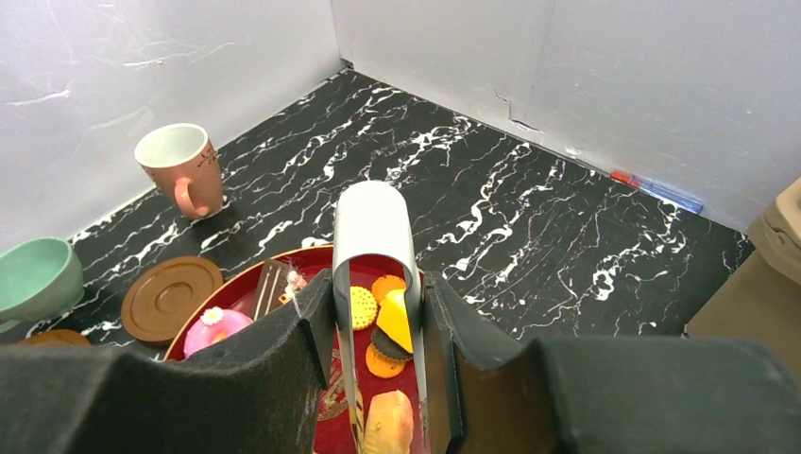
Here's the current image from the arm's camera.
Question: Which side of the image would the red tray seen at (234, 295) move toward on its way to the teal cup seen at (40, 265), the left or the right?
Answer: Left.

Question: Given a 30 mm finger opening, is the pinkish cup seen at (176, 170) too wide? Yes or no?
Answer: Yes.

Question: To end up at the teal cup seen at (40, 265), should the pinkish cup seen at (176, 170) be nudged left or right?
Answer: Left.

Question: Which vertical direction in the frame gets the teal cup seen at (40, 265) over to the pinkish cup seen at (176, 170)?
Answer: Up.

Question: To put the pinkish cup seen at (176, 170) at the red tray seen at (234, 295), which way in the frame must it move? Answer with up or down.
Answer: Down.

